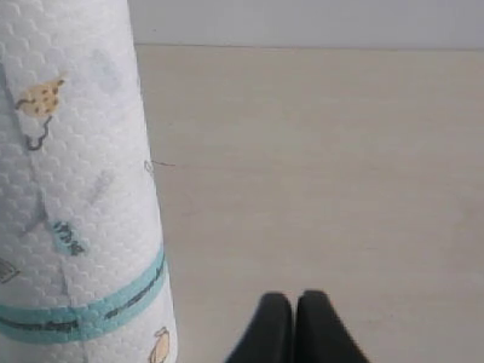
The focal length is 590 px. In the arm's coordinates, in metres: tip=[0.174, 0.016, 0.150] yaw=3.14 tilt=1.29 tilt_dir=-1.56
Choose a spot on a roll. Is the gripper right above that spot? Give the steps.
Roll: at (49, 153)
Where the gripper would land: below the picture
Offset right in the picture ~ -0.086 m
Offset up in the picture ~ 0.097 m
Picture right, in the arm's axes = (cos(yaw), sin(yaw)) = (cos(3.14), sin(3.14)) = (-1.000, 0.002)
Picture up, in the arm's axes = (-sin(yaw), cos(yaw)) = (-0.002, -1.000)
Move = offset right * picture right + offset up * picture up = -0.086 * (-1.000, 0.002) + 0.097 * (-0.002, -1.000) = (0.086, -0.097) m
New position = tip + move = (0.174, 0.016) + (0.086, -0.097) = (0.260, -0.081) m
Distance to move = sqrt(0.086**2 + (-0.097)**2) = 0.130 m
Lined up (within 0.02 m)? 0.130 >= 0.02, so no
